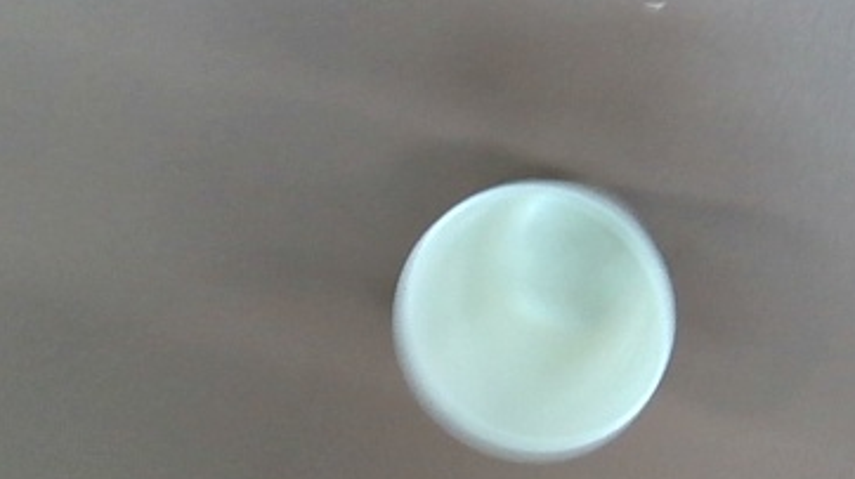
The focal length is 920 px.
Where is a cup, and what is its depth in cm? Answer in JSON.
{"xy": [532, 315], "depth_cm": 33.1}
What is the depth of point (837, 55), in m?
0.31
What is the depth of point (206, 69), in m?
0.34
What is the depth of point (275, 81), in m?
0.34
